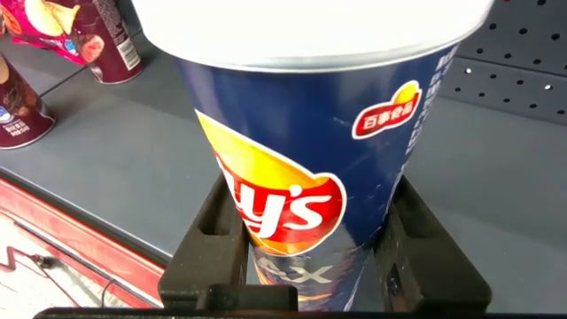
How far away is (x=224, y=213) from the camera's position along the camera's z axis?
9.2 cm

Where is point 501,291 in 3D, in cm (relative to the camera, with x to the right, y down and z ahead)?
(15.3, 9.2, 20.9)

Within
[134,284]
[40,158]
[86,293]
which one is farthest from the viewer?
[86,293]

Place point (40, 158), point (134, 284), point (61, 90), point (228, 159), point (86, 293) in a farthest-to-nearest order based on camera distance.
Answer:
point (86, 293), point (61, 90), point (40, 158), point (134, 284), point (228, 159)

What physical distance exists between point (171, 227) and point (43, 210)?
0.126 meters

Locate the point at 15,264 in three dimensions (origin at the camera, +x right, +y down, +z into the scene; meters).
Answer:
(-1.071, 0.407, 1.162)

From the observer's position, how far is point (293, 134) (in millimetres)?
51

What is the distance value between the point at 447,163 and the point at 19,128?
1.435 feet

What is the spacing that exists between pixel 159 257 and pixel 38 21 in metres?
0.367

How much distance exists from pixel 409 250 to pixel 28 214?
346 mm

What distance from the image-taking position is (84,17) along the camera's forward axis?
31.7cm

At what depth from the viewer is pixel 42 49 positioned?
0.457 m

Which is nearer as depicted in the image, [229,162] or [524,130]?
[229,162]

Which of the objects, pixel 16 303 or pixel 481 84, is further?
pixel 16 303

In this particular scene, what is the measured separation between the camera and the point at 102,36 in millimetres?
337

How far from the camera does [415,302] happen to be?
7.0cm

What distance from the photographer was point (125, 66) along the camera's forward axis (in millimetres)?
375

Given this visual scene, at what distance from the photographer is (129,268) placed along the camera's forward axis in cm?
23.7

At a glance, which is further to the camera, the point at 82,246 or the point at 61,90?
the point at 61,90

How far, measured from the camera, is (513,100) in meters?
0.316

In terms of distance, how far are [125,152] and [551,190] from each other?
40.9 cm

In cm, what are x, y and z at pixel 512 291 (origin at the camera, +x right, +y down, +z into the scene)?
(16.1, 9.2, 21.0)

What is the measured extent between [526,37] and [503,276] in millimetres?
219
